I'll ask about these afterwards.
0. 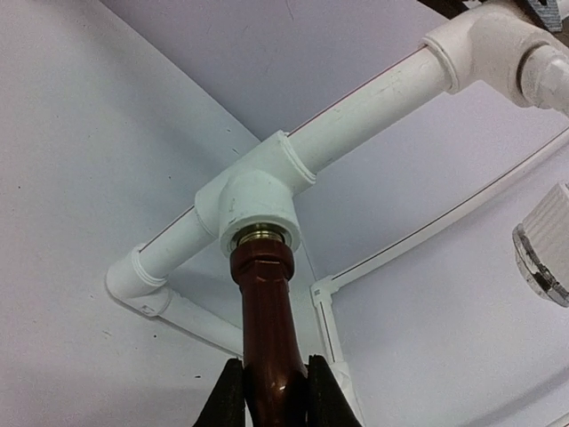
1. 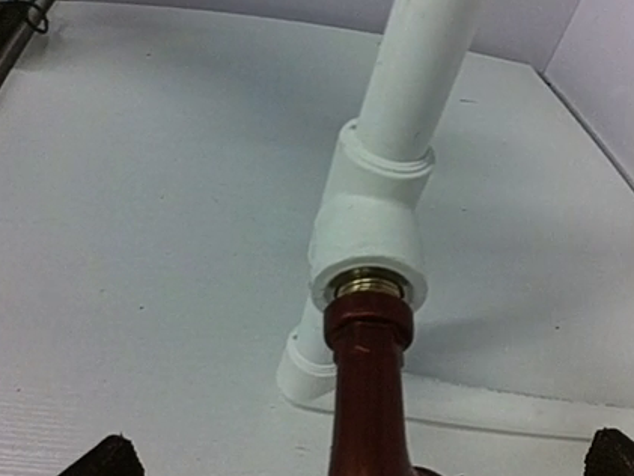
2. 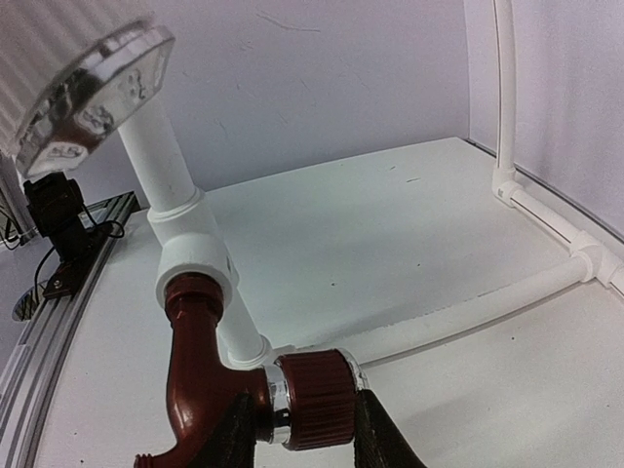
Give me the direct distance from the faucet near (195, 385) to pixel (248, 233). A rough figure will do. 15 inches
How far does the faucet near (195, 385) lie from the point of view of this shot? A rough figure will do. 4 inches
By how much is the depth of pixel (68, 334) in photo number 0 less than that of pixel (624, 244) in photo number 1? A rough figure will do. 12 inches
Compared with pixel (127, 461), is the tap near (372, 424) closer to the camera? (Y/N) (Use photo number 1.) N
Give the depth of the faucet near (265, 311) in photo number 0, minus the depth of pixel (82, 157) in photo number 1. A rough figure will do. -11 inches
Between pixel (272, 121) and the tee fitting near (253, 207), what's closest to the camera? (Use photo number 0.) the tee fitting near (253, 207)
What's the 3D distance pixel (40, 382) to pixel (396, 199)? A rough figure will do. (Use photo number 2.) 21 inches
